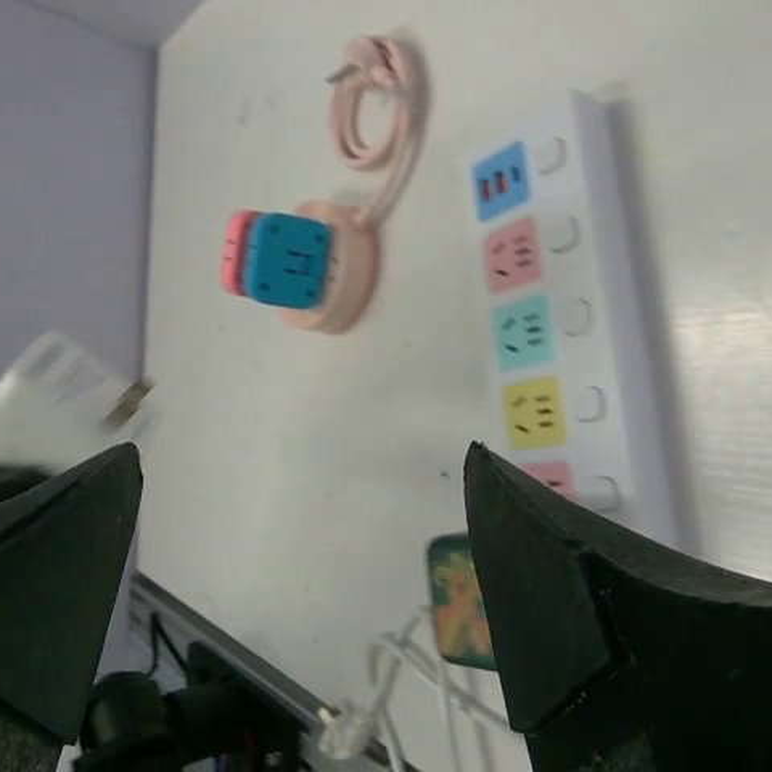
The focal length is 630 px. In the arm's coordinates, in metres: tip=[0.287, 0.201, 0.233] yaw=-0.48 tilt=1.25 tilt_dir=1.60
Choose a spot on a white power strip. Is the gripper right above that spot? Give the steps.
White power strip: pixel (571, 365)
Spot straight below the gripper: (732, 455)
Offset right in the picture ≈ -0.055 m
Offset up in the picture ≈ 0.042 m
Picture right, in the arm's axes = (cos(yaw), sin(yaw)) = (cos(-0.48), sin(-0.48)) = (0.887, -0.462)
Picture up, in the arm's axes = (-sin(yaw), cos(yaw)) = (0.462, 0.887)
Move = offset right · picture right + offset up · picture up = -0.055 · (0.887, -0.462) + 0.042 · (0.462, 0.887) = (-0.029, 0.063) m
Target = tip + move = (0.287, 0.201) + (-0.029, 0.063) = (0.258, 0.264) m
Distance to move = √((-0.029)² + 0.063²) = 0.069 m
Lined up (within 0.02 m)? 0.069 ≥ 0.02, so no
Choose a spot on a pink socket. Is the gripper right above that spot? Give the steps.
Pink socket: pixel (238, 229)
Spot straight below the gripper: (732, 455)
Offset right in the picture ≈ -0.281 m
Offset up in the picture ≈ 0.163 m
Picture right, in the arm's axes = (cos(yaw), sin(yaw)) = (cos(-0.48), sin(-0.48)) = (0.887, -0.462)
Picture up, in the arm's axes = (-sin(yaw), cos(yaw)) = (0.462, 0.887)
Move = offset right · picture right + offset up · picture up = -0.281 · (0.887, -0.462) + 0.163 · (0.462, 0.887) = (-0.174, 0.274) m
Target = tip + move = (0.287, 0.201) + (-0.174, 0.274) = (0.113, 0.475) m
Distance to move = √((-0.174)² + 0.274²) = 0.325 m
Lined up (within 0.02 m)? 0.325 ≥ 0.02, so no
